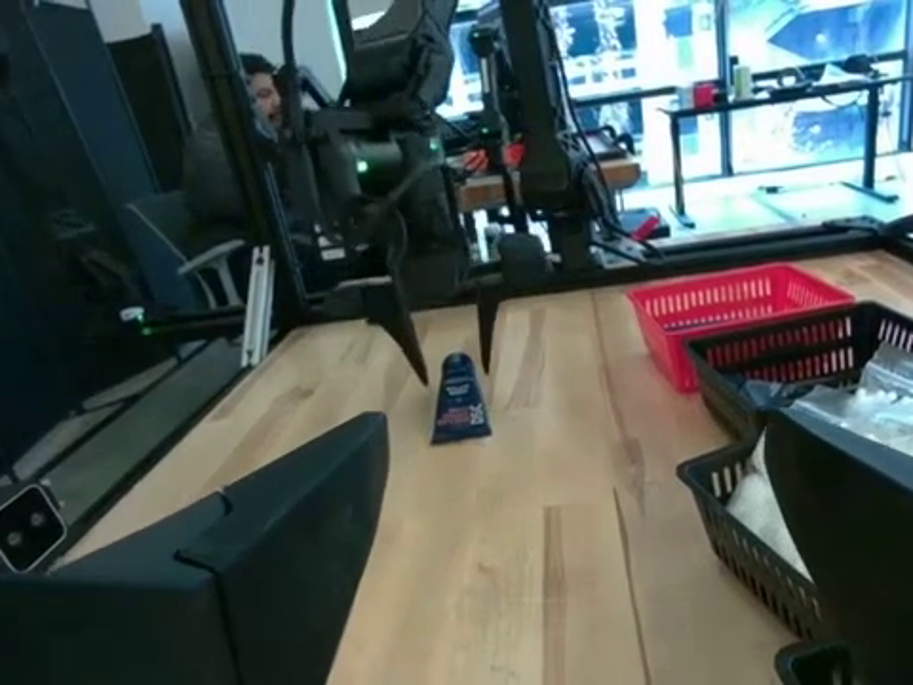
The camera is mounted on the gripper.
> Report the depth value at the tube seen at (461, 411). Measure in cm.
That's 49.2cm.
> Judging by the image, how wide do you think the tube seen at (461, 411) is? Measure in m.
It measures about 0.038m.
